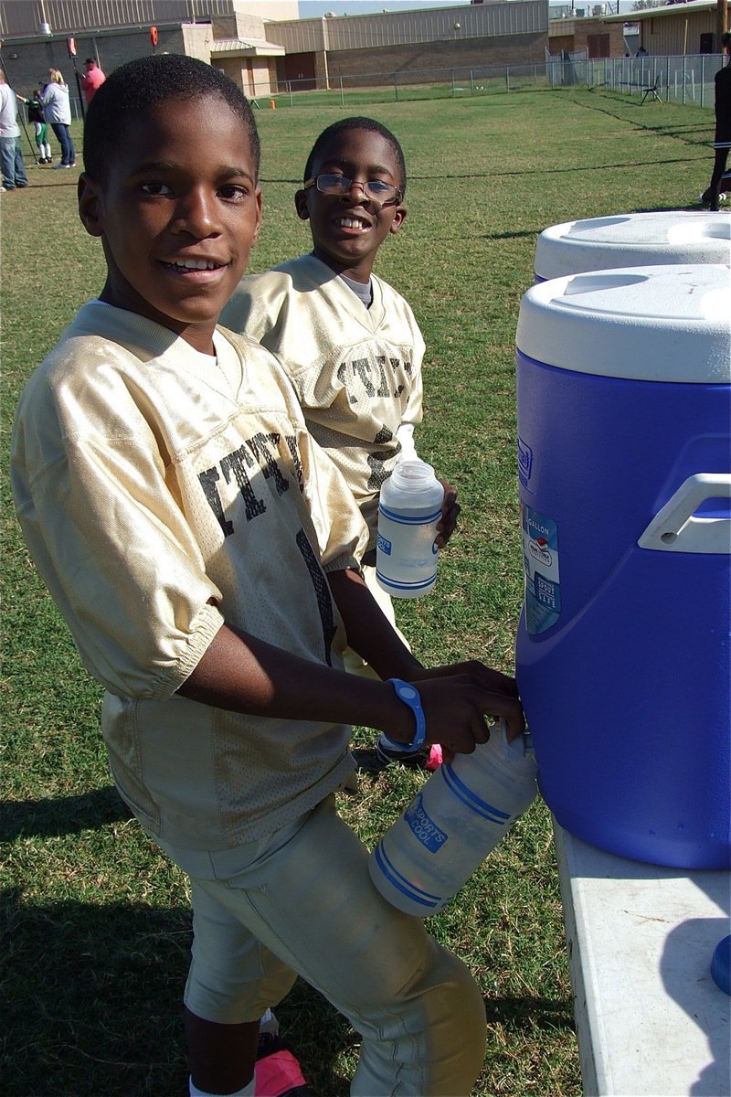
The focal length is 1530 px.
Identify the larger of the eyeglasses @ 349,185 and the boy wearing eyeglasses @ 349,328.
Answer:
The bigger one is the boy wearing eyeglasses.
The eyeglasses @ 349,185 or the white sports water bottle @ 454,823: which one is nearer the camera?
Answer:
The white sports water bottle is in front.
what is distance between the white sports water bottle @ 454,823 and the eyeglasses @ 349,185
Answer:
It comes to 1.24 m.
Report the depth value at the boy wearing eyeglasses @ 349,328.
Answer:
Approximately 2.56 m.
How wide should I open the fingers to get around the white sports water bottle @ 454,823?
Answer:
0.10 m
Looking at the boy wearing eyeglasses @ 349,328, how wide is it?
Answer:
Looks like 0.32 m.
